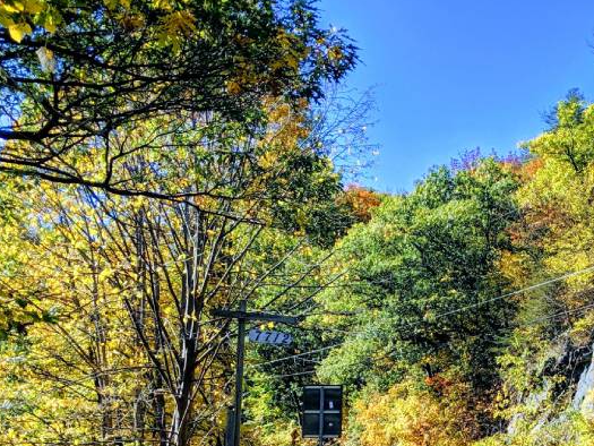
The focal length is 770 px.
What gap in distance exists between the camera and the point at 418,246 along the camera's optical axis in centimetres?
3311

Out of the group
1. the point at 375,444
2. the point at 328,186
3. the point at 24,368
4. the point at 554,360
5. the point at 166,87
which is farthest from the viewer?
the point at 375,444

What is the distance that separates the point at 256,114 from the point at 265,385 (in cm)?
1400

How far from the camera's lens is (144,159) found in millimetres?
11786

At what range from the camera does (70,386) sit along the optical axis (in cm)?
1530

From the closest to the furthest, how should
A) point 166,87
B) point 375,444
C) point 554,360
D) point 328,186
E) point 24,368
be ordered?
1. point 166,87
2. point 328,186
3. point 24,368
4. point 554,360
5. point 375,444

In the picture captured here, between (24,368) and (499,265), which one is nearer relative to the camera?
(24,368)

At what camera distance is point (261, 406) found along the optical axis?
26.2 m

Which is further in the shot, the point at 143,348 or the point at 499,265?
the point at 499,265

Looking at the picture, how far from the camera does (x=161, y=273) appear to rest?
14.1 m

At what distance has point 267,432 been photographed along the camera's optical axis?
18660 mm

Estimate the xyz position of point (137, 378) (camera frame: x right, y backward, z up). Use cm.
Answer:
(-288, -1531, -291)

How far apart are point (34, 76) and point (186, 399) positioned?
8.42m

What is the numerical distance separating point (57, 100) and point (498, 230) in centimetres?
3172

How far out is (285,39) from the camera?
6.26 metres

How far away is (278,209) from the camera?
9.73m

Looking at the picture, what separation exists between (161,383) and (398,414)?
23033 mm

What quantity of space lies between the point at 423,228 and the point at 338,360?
6.80 metres

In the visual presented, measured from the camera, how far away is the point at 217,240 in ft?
44.4

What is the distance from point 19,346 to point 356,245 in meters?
22.8

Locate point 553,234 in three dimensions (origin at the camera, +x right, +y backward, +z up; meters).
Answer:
(10.86, -31.49, -0.51)

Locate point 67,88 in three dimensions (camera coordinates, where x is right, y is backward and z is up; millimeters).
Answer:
(-1630, -6089, 981)

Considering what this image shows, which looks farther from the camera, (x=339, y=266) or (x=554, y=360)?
(x=554, y=360)
